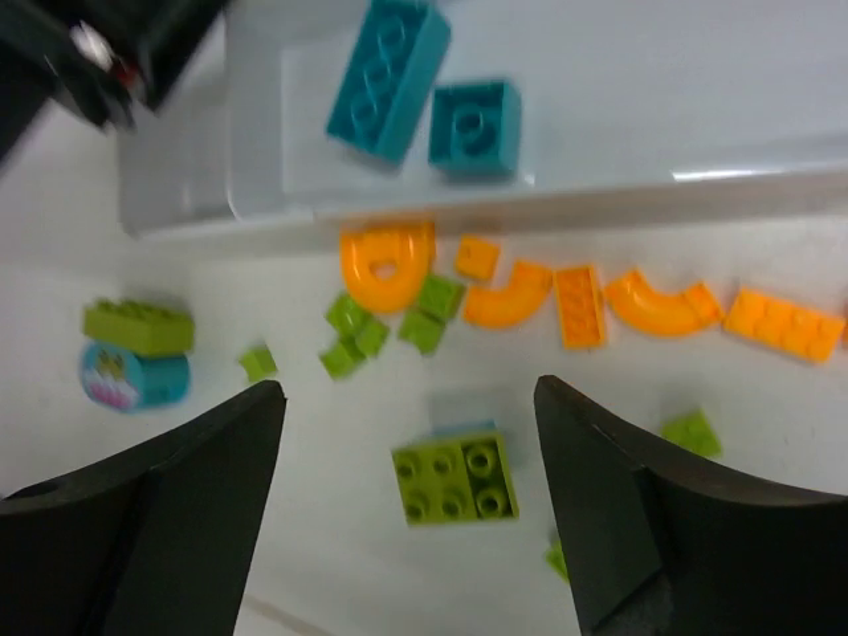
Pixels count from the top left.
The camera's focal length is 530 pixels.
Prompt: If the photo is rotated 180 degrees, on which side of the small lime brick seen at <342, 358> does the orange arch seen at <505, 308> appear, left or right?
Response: left

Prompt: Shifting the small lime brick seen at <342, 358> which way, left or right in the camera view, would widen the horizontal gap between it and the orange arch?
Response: left

